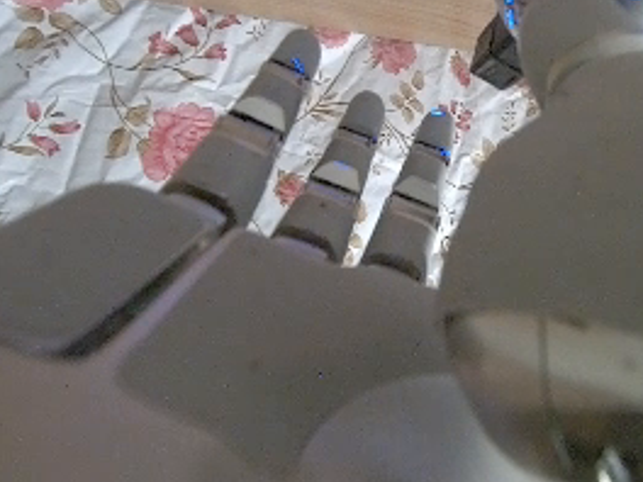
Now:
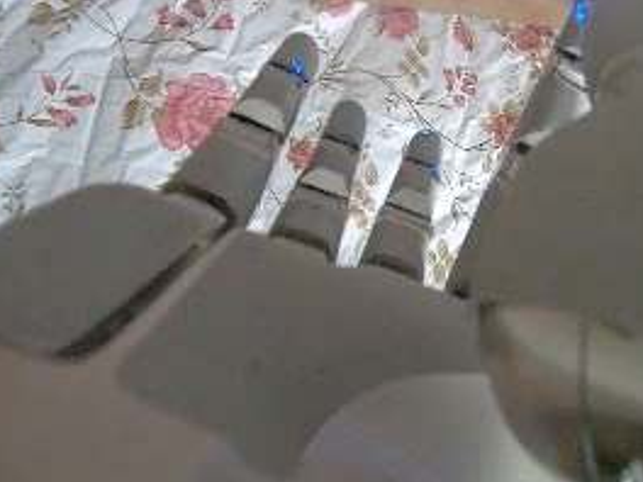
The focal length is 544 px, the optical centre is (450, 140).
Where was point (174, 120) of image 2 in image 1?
[159, 151]
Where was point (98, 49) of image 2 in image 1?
[86, 76]
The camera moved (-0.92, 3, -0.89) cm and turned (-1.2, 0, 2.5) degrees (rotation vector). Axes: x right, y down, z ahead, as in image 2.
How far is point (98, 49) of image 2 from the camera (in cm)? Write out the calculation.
In image 1: (86, 76)
Lens distortion: small, but non-square pixels can throw off triangulation
Depth by eye: about 52.9 cm
